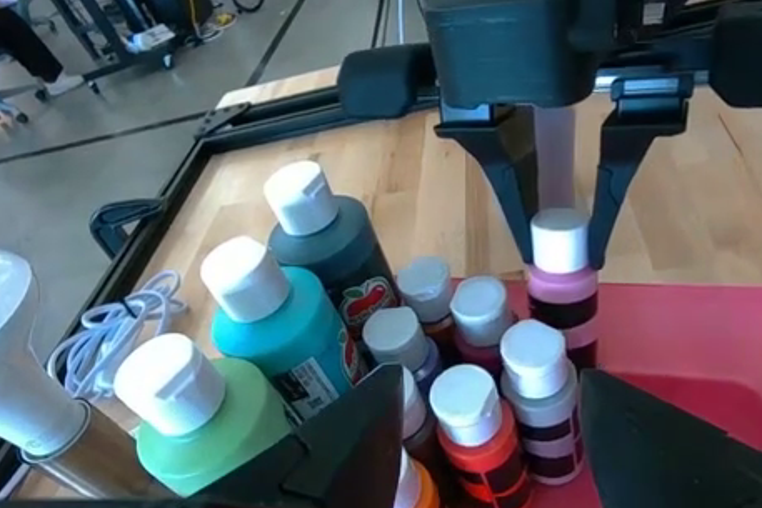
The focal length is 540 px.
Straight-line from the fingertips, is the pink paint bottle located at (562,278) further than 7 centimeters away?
Yes
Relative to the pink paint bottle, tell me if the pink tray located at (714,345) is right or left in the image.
Right
